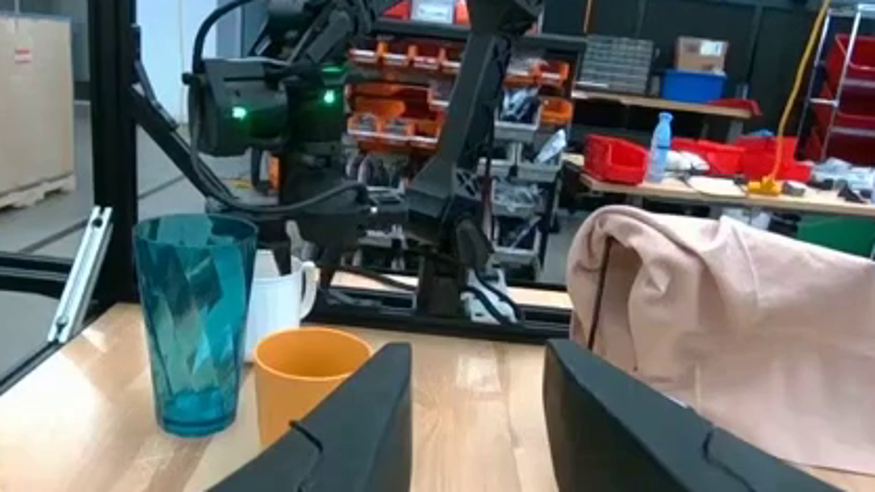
the orange cup at pixel (308, 356) left or right of hand = Left
tool tip to the orange cup at pixel (308, 356) along axis = 32.2 centimeters
